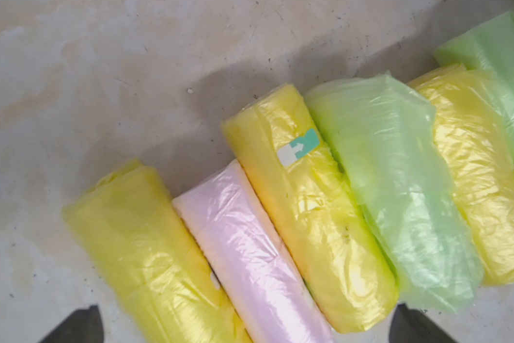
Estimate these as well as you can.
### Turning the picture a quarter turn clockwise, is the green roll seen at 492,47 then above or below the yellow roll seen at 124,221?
below

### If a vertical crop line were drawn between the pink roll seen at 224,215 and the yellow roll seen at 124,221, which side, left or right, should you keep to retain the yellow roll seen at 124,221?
left

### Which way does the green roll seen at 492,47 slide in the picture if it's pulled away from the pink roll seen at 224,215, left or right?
right

